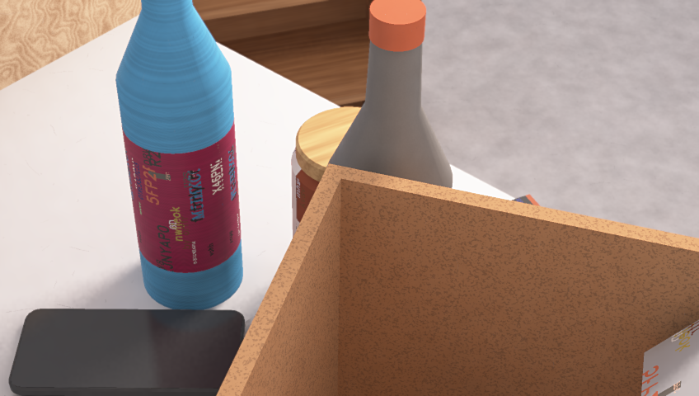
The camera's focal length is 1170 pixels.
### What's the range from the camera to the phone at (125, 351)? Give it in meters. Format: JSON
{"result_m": 0.825}

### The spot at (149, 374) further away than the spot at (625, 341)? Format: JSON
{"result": true}

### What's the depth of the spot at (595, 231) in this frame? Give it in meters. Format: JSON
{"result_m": 0.616}

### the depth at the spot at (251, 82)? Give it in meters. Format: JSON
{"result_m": 1.085}

